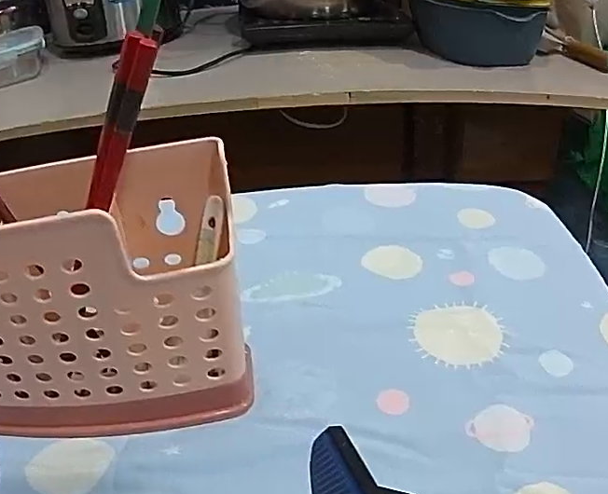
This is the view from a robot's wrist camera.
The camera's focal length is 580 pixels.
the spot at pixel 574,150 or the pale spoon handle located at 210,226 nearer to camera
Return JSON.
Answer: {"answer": "pale spoon handle located at 210,226"}
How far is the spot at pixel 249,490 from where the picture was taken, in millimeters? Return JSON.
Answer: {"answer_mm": 276}
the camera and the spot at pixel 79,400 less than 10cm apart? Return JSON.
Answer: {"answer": false}
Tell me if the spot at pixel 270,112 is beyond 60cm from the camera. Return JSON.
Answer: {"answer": true}
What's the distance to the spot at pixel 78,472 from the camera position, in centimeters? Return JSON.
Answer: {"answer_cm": 28.3}
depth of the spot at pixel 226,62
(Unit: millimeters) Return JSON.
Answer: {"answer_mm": 829}
